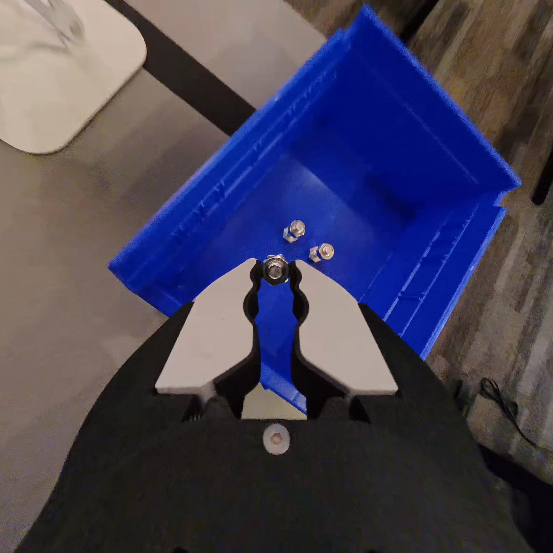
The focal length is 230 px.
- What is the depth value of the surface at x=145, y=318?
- It's roughly 0.227 metres from the lens.
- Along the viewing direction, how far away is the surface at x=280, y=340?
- Roughly 0.258 metres.
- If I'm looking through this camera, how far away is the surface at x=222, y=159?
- Somewhere near 0.156 metres.
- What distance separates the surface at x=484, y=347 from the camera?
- I'd say 1.333 metres.
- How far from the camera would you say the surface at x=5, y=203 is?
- Close to 0.205 metres.
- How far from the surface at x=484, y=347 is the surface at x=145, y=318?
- Roughly 1.764 metres.
